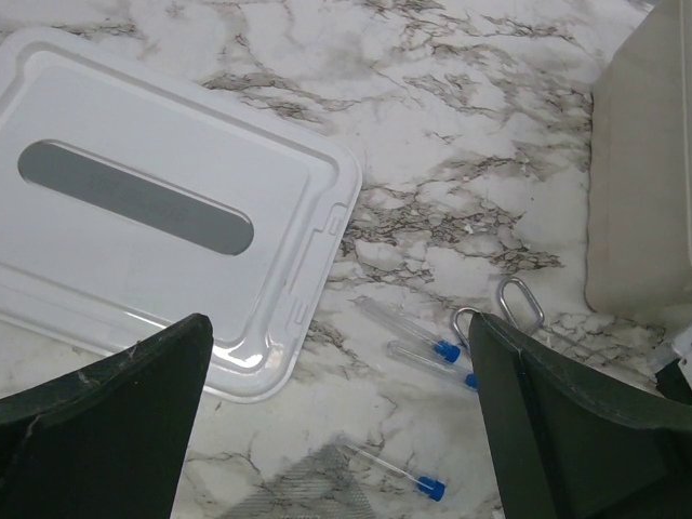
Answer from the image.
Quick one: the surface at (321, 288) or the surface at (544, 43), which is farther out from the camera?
surface at (544, 43)
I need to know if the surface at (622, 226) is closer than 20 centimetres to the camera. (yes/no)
no
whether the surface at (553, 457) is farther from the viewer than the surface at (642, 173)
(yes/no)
no
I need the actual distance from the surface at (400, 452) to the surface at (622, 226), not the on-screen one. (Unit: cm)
24.2
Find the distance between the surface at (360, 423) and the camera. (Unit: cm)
33.7
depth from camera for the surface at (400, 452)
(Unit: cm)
33.6
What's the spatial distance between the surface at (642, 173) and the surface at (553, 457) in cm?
32.7
